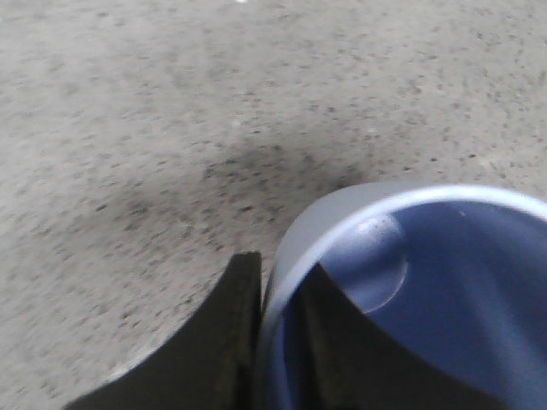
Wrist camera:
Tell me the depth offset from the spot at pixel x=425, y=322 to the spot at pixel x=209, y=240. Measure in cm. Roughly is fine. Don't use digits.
Four centimetres.
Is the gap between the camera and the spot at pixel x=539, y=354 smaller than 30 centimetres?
Yep.
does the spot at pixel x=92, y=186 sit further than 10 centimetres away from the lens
Yep.
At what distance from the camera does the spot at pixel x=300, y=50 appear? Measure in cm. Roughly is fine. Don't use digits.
Twenty-one centimetres.
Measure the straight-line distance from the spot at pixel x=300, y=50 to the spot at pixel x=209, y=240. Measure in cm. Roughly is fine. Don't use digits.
Ten centimetres.
